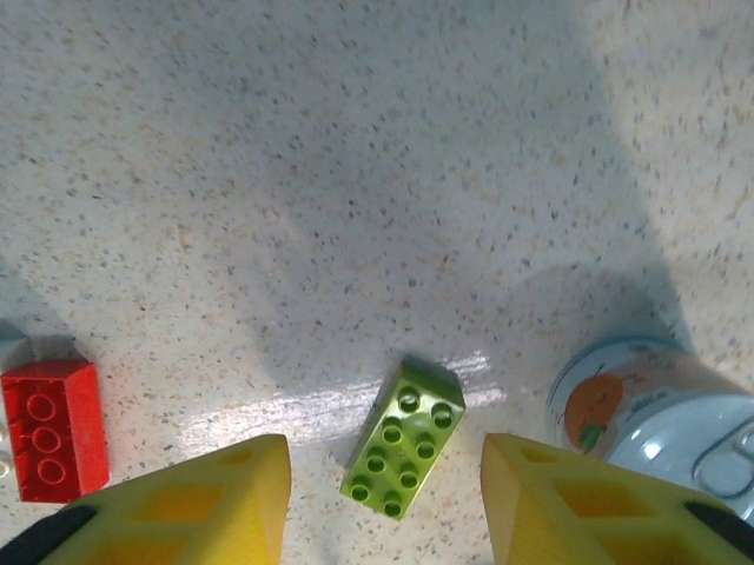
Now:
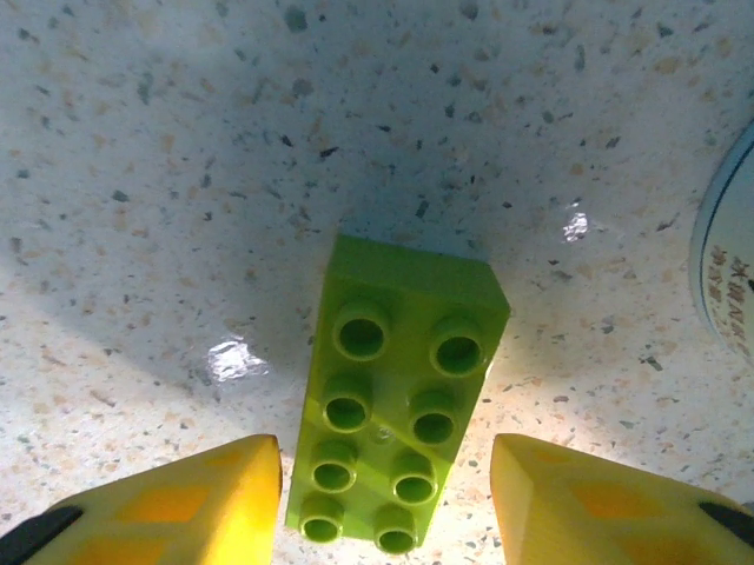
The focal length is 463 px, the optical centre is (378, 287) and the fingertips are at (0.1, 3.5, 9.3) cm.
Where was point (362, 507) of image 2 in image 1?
[378, 489]
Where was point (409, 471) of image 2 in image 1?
[409, 470]
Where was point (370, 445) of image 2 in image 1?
[393, 456]
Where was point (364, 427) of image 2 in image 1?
[395, 446]
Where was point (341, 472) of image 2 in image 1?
[380, 464]
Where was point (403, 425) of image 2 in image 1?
[411, 449]
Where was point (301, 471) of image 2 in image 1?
[361, 459]
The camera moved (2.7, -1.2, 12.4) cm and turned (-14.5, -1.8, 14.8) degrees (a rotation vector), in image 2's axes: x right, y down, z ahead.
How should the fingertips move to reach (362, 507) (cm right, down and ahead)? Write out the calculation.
Match in image 1: (378, 489)
Lens distortion: small
Without the rotation = (378, 489) rotated by (14.5, 1.8, -14.8) degrees = (426, 354)
Shift in y = 354 − 507 = -153 px
Pixels from centre = 354 − 287 = 67 px
Depth = (focal length × move down − pixels from centre × move ahead) / shift = (463 × (-1.2) − 67 × 12.4) / (-153) = (-555.6 − 830.8) / (-153) = -1386.4 / (-153) = 9.1 cm
Right of the camera = (x − centre x) × depth / focal length = (362 − 378) × 9.1 / 463 = -0.3 cm
Down from the camera = (y − centre y) × depth / focal length = (507 − 287) × 9.1 / 463 = 4.3 cm
Offset = (right, down, depth) − fingertips = (-0.3, 4.3, 9.1) − (0.1, 3.5, 9.3) = (-0.4, 0.8, -0.2) cm
Between the fingers? yes
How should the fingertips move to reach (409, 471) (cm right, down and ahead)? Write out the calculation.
Match in image 1: (409, 470)
Lens distortion: small
Without the rotation = (409, 470) rotated by (14.5, 1.8, -14.8) degrees = (450, 331)
Shift in y = 331 − 471 = -140 px
Pixels from centre = 331 − 287 = 44 px
Depth = (focal length × move down − pixels from centre × move ahead) / shift = (463 × (-1.2) − 44 × 12.4) / (-140) = (-555.6 − 545.6) / (-140) = -1101.2 / (-140) = 7.9 cm
Right of the camera = (x − centre x) × depth / focal length = (409 − 378) × 7.9 / 463 = 0.5 cm
Down from the camera = (y − centre y) × depth / focal length = (471 − 287) × 7.9 / 463 = 3.1 cm
Offset = (right, down, depth) − fingertips = (0.5, 3.1, 7.9) − (0.1, 3.5, 9.3) = (0.4, -0.4, -1.4) cm
Between the fingers? yes
